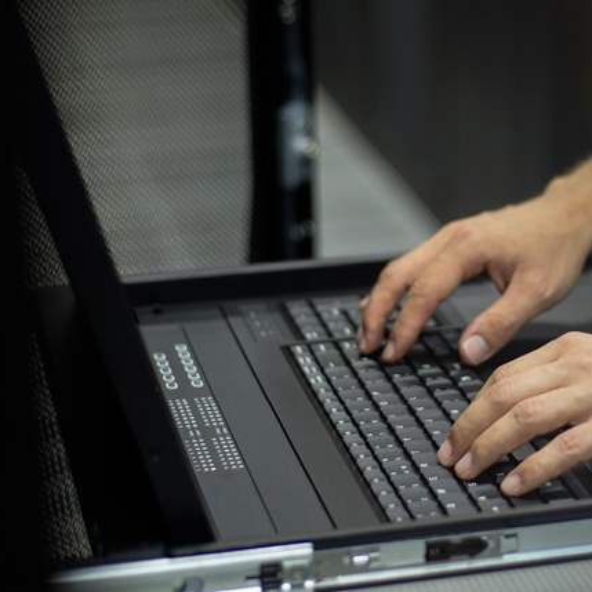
Q: Between point (105, 298) and the laptop keyboard at (409, 421), how far is it? Roughly is fine.
A: Somewhere around 0.3 metres.
Q: what's the real distance point (247, 469) to point (581, 215)
Roughly is fine.
A: It's about 0.5 metres.
Q: At what distance from the camera does point (247, 469) appear? Roughly is fine.
A: Roughly 1.1 metres.
Q: Looking at this photo, is point (191, 302) or the laptop keyboard farther from where the picture was taken?
A: Point (191, 302) is further.
Q: What distance is point (581, 215) from the camera at? Roughly is fine.
A: Its depth is about 1.5 metres.
Q: Tell me the distance between the camera and point (105, 298). Roughly is fine.
A: Its depth is about 1.0 metres.
